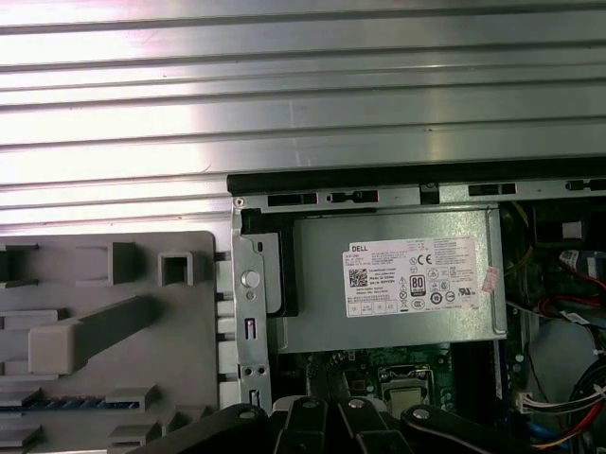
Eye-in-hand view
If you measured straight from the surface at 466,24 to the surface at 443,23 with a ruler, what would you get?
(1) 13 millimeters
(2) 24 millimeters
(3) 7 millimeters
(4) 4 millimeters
(2)
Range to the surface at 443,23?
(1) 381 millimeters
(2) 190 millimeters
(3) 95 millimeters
(1)
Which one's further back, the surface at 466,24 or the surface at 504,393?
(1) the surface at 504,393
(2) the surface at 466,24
(2)
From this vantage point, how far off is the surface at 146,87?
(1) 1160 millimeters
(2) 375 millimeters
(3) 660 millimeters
(2)
